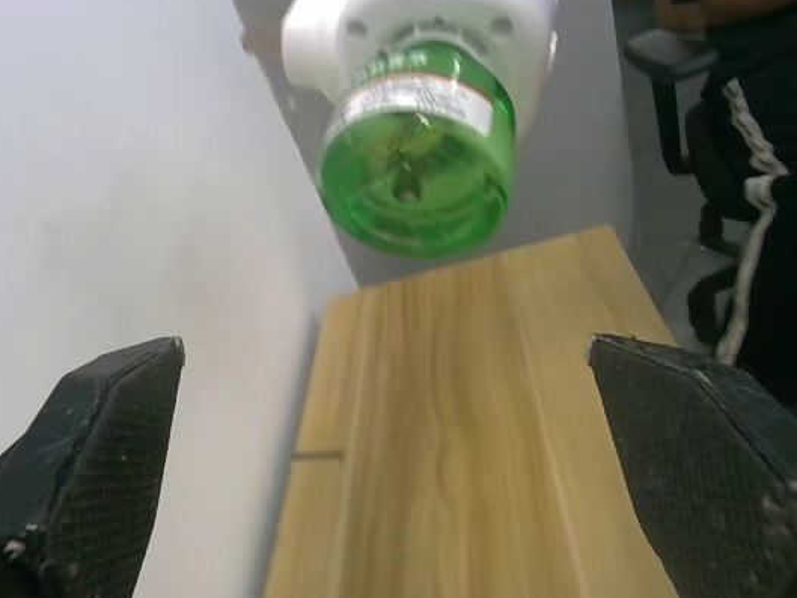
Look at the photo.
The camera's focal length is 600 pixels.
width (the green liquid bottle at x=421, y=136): 4 centimetres.
